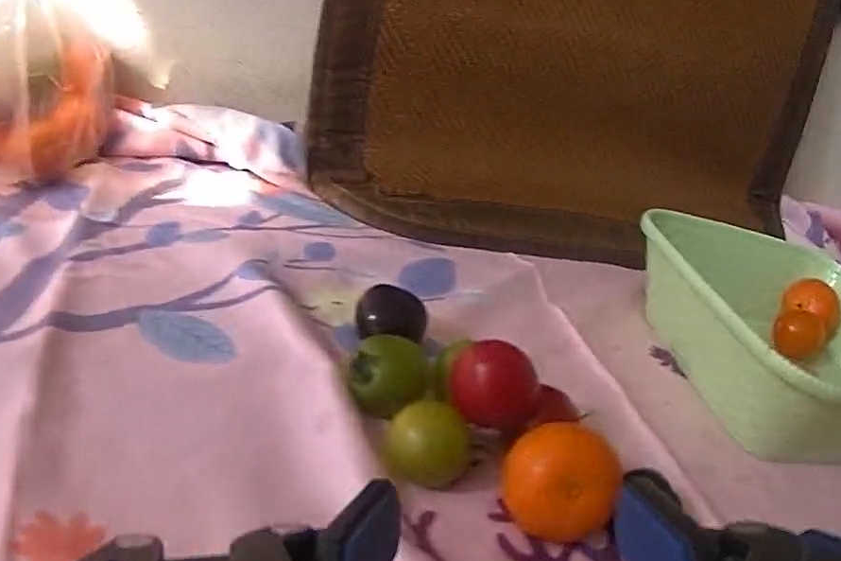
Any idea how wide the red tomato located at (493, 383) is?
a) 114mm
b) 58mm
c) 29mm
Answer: c) 29mm
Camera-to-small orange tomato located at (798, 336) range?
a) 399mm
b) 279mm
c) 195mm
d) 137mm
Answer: a) 399mm
